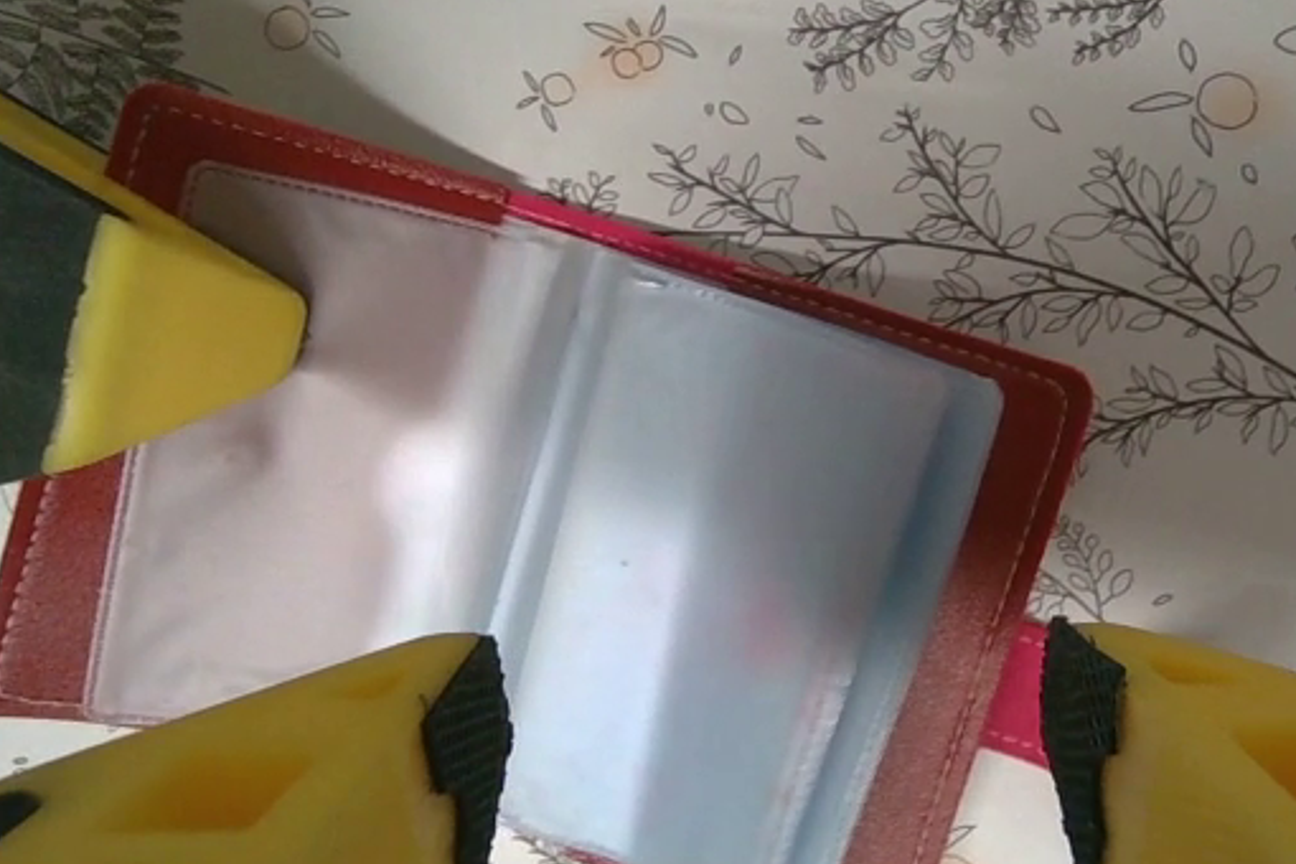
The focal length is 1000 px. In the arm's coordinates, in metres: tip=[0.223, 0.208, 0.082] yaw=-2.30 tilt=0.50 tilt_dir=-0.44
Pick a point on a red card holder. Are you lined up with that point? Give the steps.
Red card holder: at (34, 659)
Going straight down, the gripper lands at: (834, 532)
Gap right in the image ~ -0.133 m
Gap up in the image ~ -0.021 m
Image right, in the arm's axes = (cos(yaw), sin(yaw)) = (cos(-2.30), sin(-2.30)) = (-0.666, -0.746)
Image up, in the arm's axes = (-sin(yaw), cos(yaw)) = (0.746, -0.666)
Move = gap right * image right + gap up * image up = -0.133 * (-0.666, -0.746) + (-0.021) * (0.746, -0.666) = (0.073, 0.113) m
New position = tip + move = (0.223, 0.208) + (0.073, 0.113) = (0.296, 0.321) m
Distance to move = sqrt(0.073**2 + 0.113**2) = 0.135 m
Lined up (within 0.02 m)? 0.135 >= 0.02, so no
